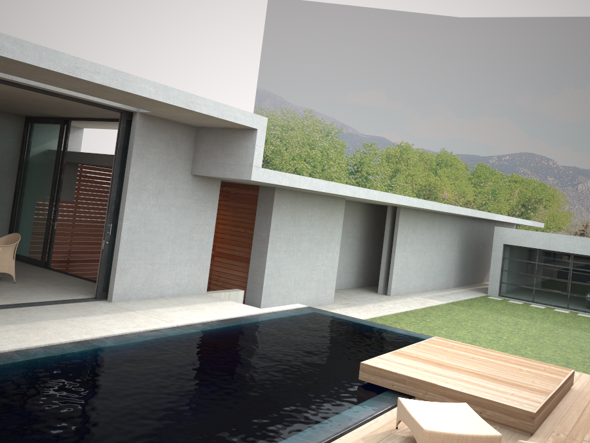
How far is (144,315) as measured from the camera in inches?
363

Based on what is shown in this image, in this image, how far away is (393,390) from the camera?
688cm

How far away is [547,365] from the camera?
26.1 feet

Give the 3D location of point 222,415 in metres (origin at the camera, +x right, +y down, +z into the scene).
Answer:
(-0.68, 1.81, 5.50)

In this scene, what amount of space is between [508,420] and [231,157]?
6375mm

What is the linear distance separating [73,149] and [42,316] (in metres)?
6.90

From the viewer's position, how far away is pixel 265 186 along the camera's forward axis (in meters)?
13.4

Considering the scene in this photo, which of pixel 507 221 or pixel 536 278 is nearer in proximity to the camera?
pixel 536 278

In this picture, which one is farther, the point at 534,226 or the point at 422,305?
the point at 534,226

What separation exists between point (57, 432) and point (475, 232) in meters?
23.5

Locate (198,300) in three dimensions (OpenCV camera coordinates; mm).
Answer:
(-1806, 1483, 10925)

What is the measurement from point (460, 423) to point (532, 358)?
8.02 m

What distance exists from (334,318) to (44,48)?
22.3ft

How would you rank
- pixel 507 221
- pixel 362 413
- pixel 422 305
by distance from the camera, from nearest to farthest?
pixel 362 413
pixel 422 305
pixel 507 221

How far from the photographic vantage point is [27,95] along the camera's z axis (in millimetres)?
9330

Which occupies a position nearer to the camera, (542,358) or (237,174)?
(237,174)

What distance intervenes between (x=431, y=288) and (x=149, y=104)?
16.0 m

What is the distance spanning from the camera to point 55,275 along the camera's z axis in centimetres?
1167

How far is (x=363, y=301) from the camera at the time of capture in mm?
17201

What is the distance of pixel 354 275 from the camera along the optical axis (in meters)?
20.0

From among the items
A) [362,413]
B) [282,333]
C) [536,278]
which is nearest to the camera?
[362,413]

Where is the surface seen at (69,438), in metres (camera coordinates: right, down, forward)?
(-1.77, 1.69, 4.67)

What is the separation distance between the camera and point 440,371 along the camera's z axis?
7.02m
